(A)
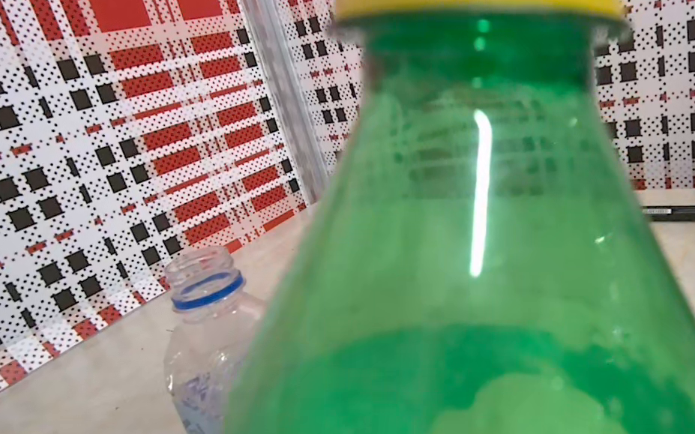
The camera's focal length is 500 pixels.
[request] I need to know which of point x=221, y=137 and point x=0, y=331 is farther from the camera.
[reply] Point x=221, y=137.
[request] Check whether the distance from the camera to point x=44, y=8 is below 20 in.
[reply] No.
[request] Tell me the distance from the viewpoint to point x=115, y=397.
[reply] 20.7 in.
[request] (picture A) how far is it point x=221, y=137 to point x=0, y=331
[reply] 14.1 in.
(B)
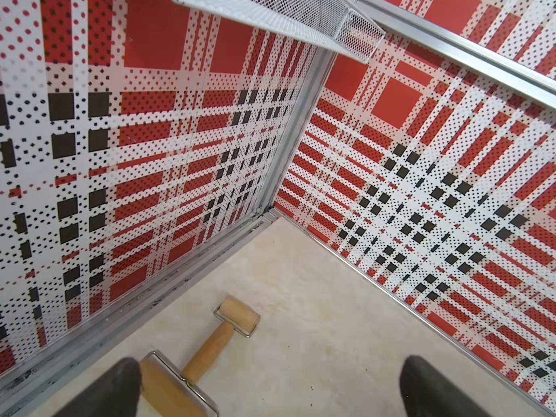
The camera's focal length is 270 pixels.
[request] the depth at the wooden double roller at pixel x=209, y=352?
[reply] 14.3 in.
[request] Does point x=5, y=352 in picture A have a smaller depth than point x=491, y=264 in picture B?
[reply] No.
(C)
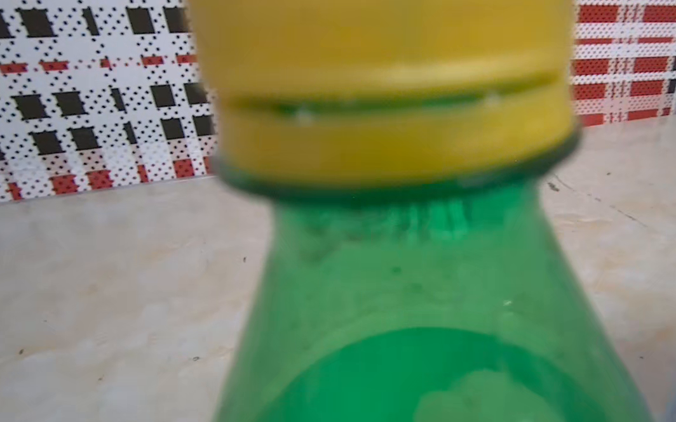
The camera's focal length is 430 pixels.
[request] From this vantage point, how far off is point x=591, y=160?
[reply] 18.4 in.
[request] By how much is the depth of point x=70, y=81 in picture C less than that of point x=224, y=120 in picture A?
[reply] 14.5 in.
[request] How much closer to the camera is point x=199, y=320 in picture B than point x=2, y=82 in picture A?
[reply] 10.1 in.
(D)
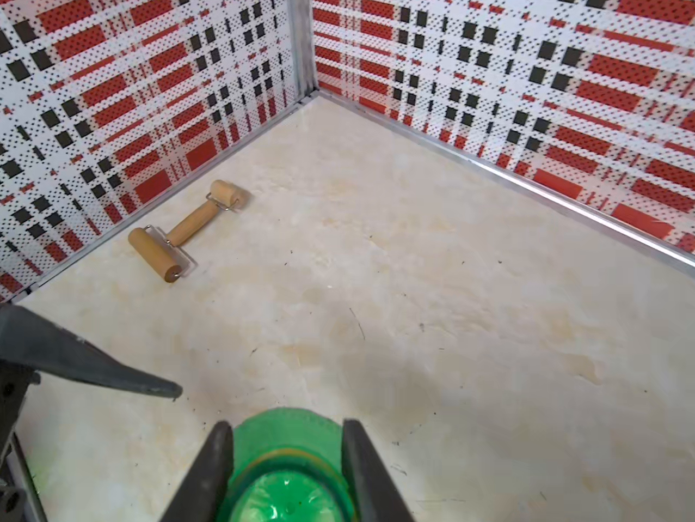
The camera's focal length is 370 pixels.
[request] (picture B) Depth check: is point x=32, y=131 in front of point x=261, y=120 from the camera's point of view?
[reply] Yes.
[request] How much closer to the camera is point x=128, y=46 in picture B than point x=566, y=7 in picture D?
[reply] 9.5 in.
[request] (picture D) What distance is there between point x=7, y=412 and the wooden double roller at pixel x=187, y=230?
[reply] 16.4 in.
